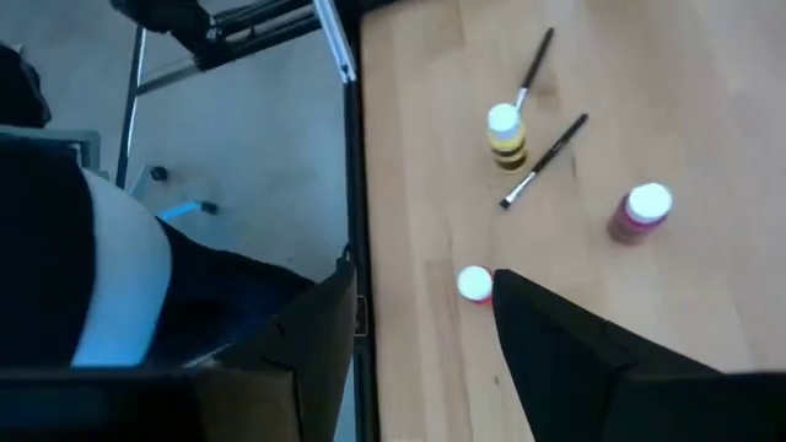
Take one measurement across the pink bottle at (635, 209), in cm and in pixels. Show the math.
Physical size ≈ 3.6 cm
Endpoints: (623, 197), (655, 228)
Apparent size = √((655 - 623)² + (228 - 197)²) = 45 px
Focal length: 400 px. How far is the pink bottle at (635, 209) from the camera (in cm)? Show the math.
Depth = focal length · physical size / apparent size = 400 · 3.6 / 45 = 32.0 cm
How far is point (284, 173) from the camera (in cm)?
161.5
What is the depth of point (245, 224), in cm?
161.7
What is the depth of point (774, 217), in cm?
34.2
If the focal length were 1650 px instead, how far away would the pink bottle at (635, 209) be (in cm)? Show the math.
Depth = focal length · physical size / apparent size = 1650 · 3.6 / 45 = 132.0 cm
